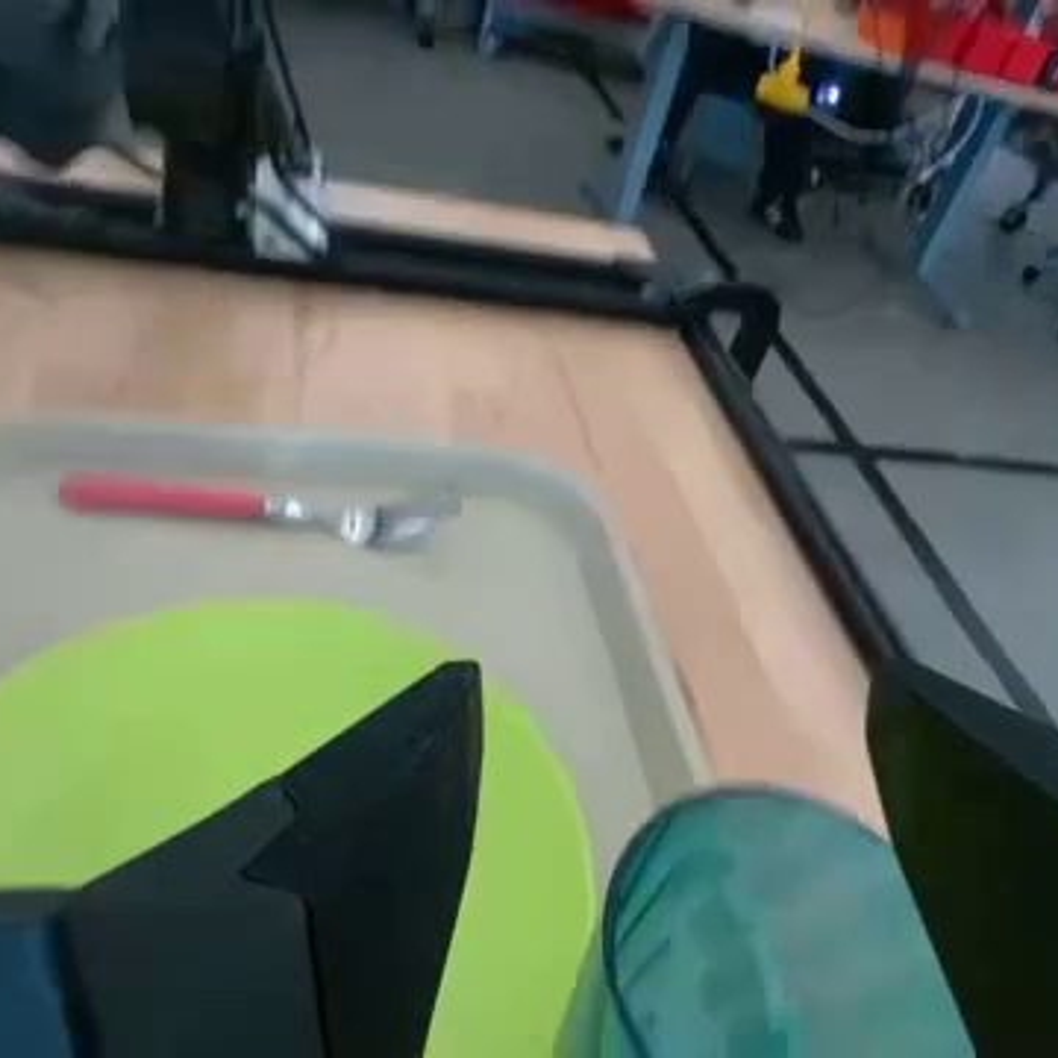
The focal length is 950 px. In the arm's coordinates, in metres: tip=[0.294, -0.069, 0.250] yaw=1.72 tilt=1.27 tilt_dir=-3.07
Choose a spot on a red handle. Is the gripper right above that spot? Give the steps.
Red handle: pixel (101, 495)
Going straight down, the gripper lands: below the image
Offset right in the image: about -0.190 m
Offset up in the image: about 0.291 m
Image right, in the arm's axes = (cos(yaw), sin(yaw)) = (cos(1.72), sin(1.72)) = (-0.149, 0.989)
Image up, in the arm's axes = (-sin(yaw), cos(yaw)) = (-0.989, -0.149)
Move = offset right * image right + offset up * image up = -0.190 * (-0.149, 0.989) + 0.291 * (-0.989, -0.149) = (-0.259, -0.231) m
New position = tip + move = (0.294, -0.069) + (-0.259, -0.231) = (0.035, -0.300) m
Length of the move = sqrt((-0.259)^2 + (-0.231)^2) = 0.347 m
Lined up (within 0.02 m)? 0.347 >= 0.02, so no
